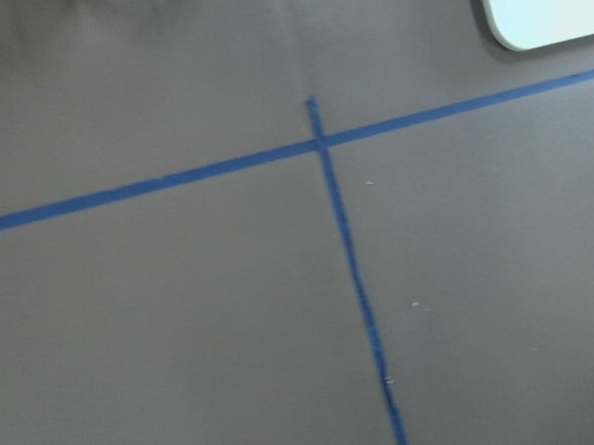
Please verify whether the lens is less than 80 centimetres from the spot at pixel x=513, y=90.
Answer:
Yes
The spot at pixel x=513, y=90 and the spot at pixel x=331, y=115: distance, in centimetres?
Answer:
Approximately 20 centimetres
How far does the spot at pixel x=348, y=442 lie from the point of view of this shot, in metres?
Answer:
Approximately 0.39 metres
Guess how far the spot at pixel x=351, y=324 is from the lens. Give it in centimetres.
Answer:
Approximately 40 centimetres
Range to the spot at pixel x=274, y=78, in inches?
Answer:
Approximately 15 inches
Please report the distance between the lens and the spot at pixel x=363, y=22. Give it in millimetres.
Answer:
Approximately 415 millimetres
